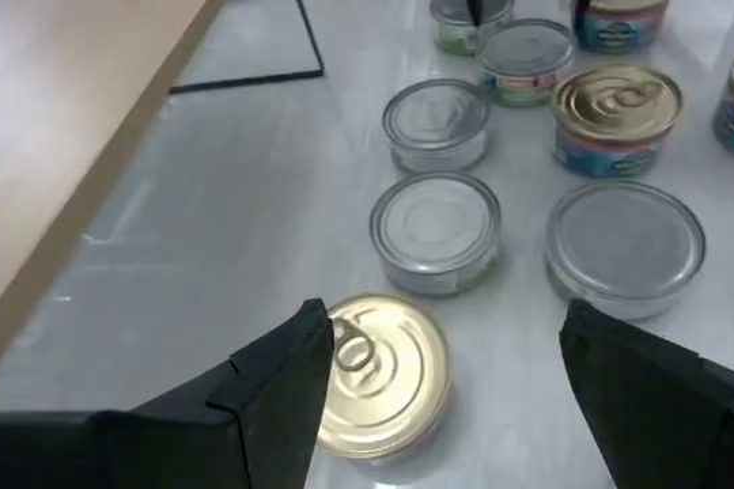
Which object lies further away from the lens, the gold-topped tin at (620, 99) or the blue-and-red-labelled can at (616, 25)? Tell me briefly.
The blue-and-red-labelled can is further.
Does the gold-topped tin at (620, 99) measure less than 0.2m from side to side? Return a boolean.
True
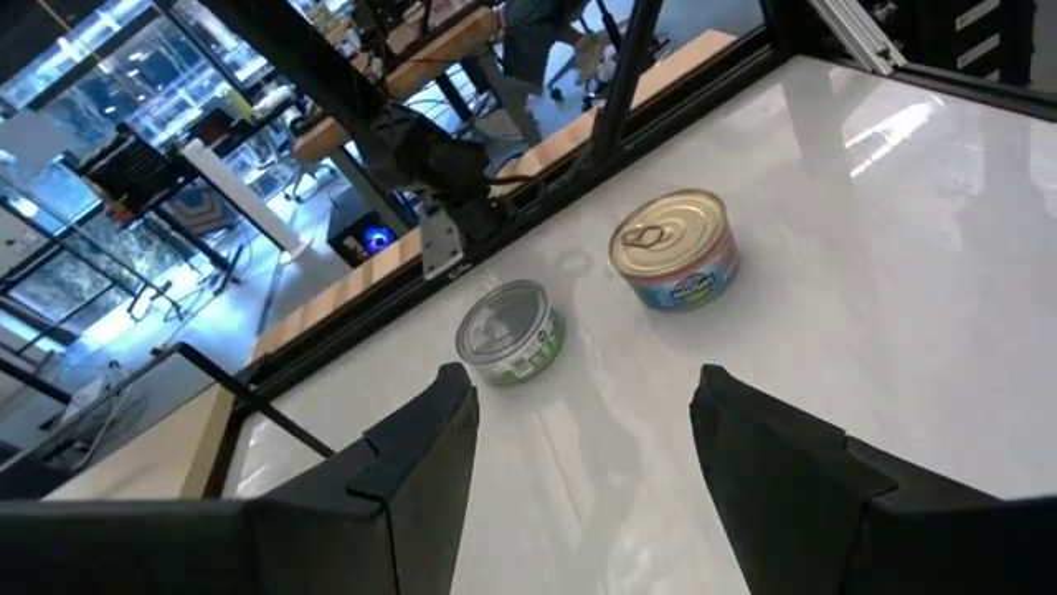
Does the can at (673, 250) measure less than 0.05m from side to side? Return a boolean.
False
